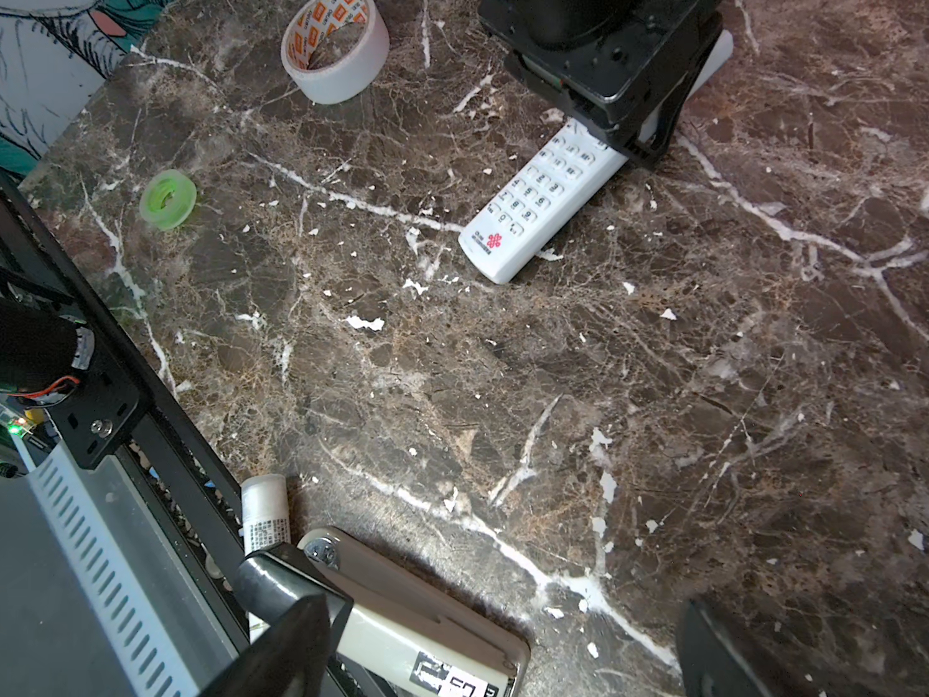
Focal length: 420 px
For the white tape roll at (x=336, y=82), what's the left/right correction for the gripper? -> 12.9 centimeters left.
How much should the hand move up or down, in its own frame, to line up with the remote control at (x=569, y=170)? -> 7.9 centimeters up.
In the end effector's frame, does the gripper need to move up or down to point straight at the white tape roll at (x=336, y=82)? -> Up.
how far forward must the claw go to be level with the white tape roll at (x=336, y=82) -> 35.0 centimeters.
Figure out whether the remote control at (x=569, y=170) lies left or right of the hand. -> Right.
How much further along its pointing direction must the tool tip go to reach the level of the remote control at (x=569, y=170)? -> 21.7 centimeters.
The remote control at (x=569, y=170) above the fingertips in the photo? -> Yes.
